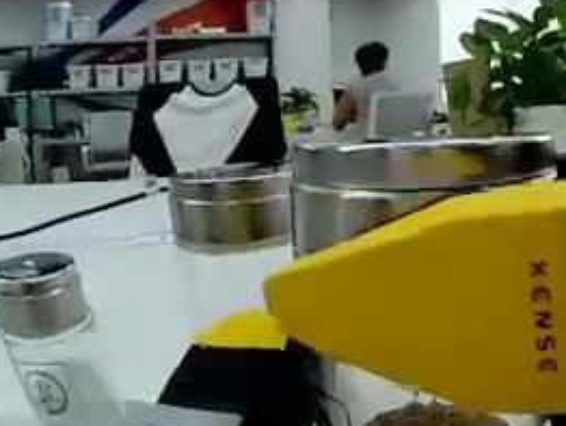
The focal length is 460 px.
The spot at [342, 405] appears at a camera distance of 3.8 inches.
In terms of distance to the camera, between the spot at [299, 72] and the spot at [292, 130] the larger belongs to the spot at [299, 72].
The Euclidean distance from the spot at [299, 72] to the spot at [500, 42] measures 171.6 inches.
Depth comparison of the spot at [500, 42] and the spot at [52, 44]: the farther is the spot at [52, 44].
From the lens, the spot at [195, 411] is about 3.1 inches away.
The actual distance between the spot at [100, 342] and the spot at [292, 130] is close to 109.7 inches.
